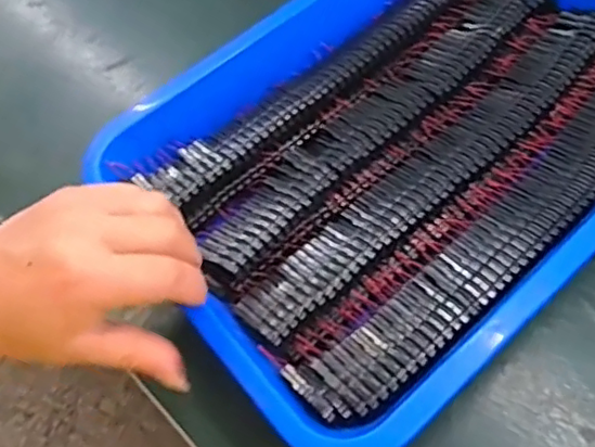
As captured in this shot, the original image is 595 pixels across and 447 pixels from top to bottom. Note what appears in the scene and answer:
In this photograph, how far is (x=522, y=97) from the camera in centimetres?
40.1

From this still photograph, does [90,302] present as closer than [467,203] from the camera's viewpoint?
Yes

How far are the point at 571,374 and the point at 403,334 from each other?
0.313ft

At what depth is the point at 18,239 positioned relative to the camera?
0.991ft

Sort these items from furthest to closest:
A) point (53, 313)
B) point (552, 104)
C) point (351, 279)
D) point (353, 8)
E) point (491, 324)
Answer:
point (353, 8) > point (552, 104) > point (351, 279) > point (491, 324) > point (53, 313)

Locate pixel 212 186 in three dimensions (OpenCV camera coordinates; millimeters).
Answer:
(-52, -24, 406)

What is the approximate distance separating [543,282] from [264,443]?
0.170 m

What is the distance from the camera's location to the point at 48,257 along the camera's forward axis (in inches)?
11.36

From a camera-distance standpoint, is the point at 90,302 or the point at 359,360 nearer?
the point at 90,302

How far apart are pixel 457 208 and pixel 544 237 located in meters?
0.056

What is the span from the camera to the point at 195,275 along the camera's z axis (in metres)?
0.317

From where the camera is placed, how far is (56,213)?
0.308 metres

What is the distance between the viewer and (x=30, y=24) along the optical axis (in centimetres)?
54.4

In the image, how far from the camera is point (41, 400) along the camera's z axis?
122.4 centimetres

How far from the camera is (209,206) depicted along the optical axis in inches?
16.26

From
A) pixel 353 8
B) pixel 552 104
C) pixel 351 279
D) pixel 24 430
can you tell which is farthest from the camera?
pixel 24 430

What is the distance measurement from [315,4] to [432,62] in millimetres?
99

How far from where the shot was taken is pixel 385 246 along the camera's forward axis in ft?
1.199

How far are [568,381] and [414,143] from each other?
167mm

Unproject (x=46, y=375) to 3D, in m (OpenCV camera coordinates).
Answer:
(-0.462, 0.279, 1.243)

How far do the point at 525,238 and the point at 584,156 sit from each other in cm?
6.9

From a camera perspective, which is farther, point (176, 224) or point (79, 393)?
point (79, 393)

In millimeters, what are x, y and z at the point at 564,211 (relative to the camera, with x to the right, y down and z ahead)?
(152, -7, 357)
